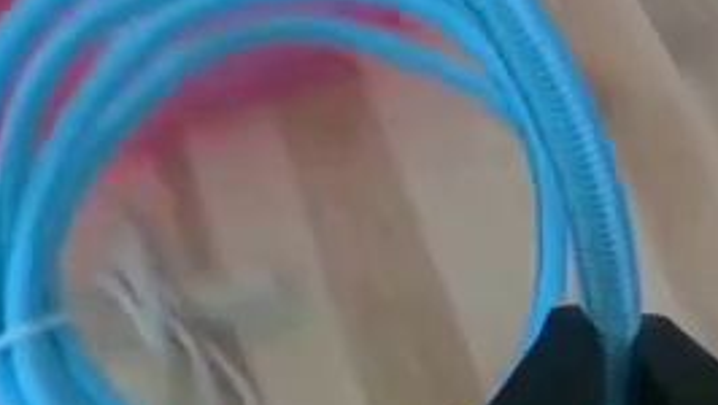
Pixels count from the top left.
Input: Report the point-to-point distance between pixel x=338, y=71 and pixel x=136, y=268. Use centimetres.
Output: Approximately 12.7 centimetres
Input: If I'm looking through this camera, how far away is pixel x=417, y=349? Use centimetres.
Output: Approximately 36.9 centimetres
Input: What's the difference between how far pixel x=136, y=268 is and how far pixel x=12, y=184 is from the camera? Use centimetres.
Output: Approximately 25.4 centimetres
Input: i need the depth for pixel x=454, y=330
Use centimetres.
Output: Approximately 36.6 centimetres
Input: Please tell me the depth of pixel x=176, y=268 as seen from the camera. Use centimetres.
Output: Approximately 42.0 centimetres
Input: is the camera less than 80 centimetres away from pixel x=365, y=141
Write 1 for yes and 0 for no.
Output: 1
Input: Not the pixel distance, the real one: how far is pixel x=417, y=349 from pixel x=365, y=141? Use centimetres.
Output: Approximately 10.0 centimetres
